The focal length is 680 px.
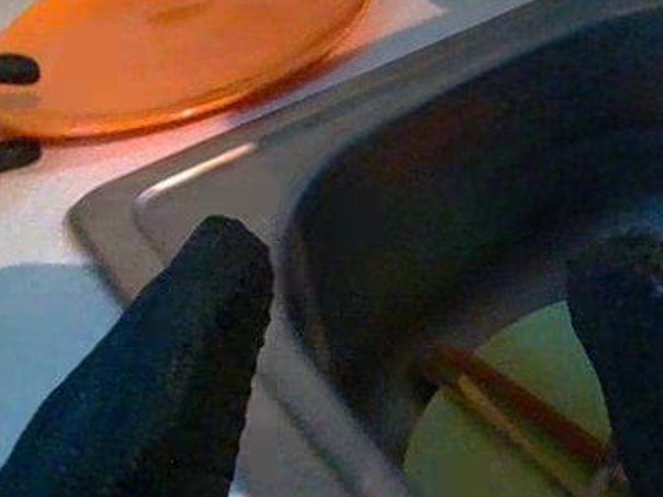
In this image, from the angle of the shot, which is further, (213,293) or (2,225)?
(2,225)

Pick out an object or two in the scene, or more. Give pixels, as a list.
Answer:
- green plate [494,454]

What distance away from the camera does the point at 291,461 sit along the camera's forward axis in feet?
0.572

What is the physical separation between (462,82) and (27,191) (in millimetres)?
221

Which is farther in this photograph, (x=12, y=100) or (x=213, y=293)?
(x=12, y=100)

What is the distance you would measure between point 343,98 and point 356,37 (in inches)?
3.24

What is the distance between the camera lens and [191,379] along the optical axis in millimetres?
69

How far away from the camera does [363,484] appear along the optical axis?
0.166 m

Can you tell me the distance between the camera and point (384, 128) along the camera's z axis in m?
0.326

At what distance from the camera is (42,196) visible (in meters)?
0.309

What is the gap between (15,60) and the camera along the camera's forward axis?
0.348m

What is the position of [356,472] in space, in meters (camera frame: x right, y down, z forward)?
(0.006, 0.055, 0.169)

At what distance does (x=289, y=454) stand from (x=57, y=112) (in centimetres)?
25.0

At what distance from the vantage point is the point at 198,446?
0.230ft

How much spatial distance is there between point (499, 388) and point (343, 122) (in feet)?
0.566

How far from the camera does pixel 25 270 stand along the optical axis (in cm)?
27.0

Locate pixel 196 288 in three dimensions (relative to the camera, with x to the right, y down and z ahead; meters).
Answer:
(-0.016, 0.005, 0.082)

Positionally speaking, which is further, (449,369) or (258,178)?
(449,369)
